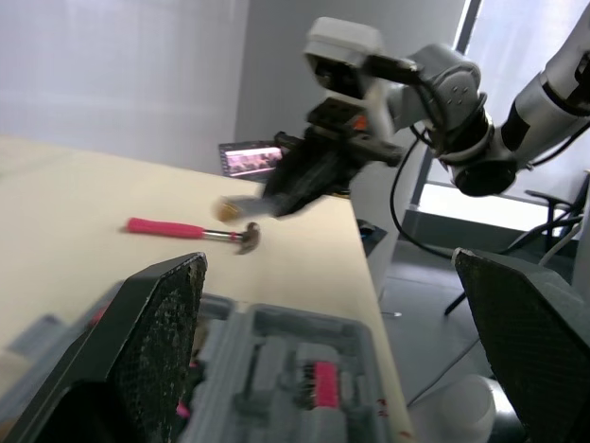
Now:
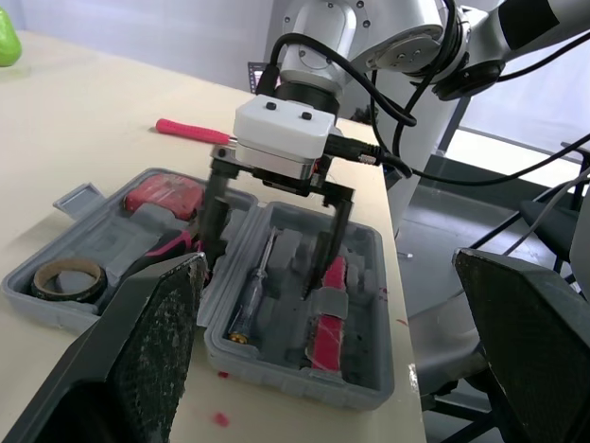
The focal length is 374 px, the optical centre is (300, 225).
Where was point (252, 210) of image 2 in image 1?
[232, 318]
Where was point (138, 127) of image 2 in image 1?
[107, 229]
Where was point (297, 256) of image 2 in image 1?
[284, 369]
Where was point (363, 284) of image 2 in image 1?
[358, 396]
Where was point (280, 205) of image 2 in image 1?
[262, 308]
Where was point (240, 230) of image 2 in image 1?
[220, 345]
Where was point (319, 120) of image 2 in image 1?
moved
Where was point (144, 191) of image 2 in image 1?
hidden
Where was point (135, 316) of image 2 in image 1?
on the gripper
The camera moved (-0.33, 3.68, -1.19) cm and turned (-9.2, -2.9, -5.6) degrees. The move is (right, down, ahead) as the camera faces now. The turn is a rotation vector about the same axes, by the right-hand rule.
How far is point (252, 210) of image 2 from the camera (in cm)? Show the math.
In image 1: (232, 318)
Lens distortion: small
With the camera's turn undone = (232, 318) rotated by (9.2, 2.9, 5.6) degrees = (247, 250)
Disparity in y = 250 − 210 = 40 px
Pixels from centre = 250 − 225 = 25 px
Depth = (focal length × move down − pixels from centre × move ahead) / disparity = (374 × 3.68 − 25 × (-1.19)) / 40 = (1376.32 − (-29.75)) / 40 = 1406.07 / 40 = 35.2 cm
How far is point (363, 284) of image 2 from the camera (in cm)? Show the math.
In image 1: (358, 396)
Lens distortion: small
With the camera's turn undone = (358, 396) rotated by (9.2, 2.9, 5.6) degrees = (360, 334)
Disparity in y = 334 − 284 = 50 px
Pixels from centre = 334 − 225 = 109 px
Depth = (focal length × move down − pixels from centre × move ahead) / disparity = (374 × 3.68 − 109 × (-1.19)) / 50 = (1376.32 − (-129.71)) / 50 = 1506.03 / 50 = 30.1 cm
